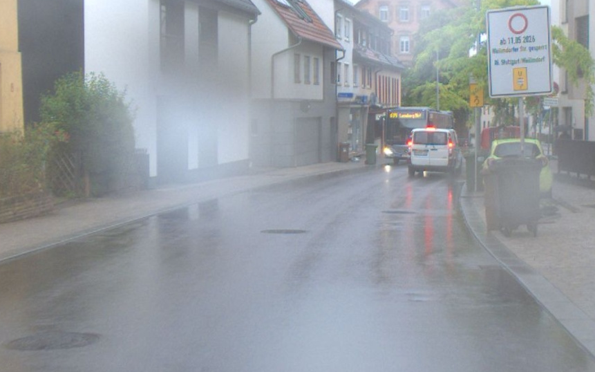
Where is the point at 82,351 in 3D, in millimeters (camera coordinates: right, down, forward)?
(-1573, 1152, 8280)

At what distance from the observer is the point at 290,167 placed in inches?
1940

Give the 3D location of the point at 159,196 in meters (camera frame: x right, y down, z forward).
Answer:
(-3.59, 0.24, 29.30)

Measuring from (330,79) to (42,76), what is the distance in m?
31.2

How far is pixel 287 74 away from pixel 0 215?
3096 centimetres

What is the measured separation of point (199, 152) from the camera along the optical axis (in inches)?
1425

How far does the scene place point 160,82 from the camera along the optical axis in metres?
32.4

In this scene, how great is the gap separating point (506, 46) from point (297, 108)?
2983cm

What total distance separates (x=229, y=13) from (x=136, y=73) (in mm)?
8679

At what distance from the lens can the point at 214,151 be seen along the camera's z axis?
38.4m

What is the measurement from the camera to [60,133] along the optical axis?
27207 millimetres

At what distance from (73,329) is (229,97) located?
30999mm

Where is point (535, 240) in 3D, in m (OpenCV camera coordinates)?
(3.62, 0.78, 16.95)

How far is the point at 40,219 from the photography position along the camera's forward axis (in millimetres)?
21802

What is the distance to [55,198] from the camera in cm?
2305

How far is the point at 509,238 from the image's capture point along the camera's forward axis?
1729 centimetres

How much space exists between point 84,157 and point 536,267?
1605cm

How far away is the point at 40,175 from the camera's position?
22280 mm
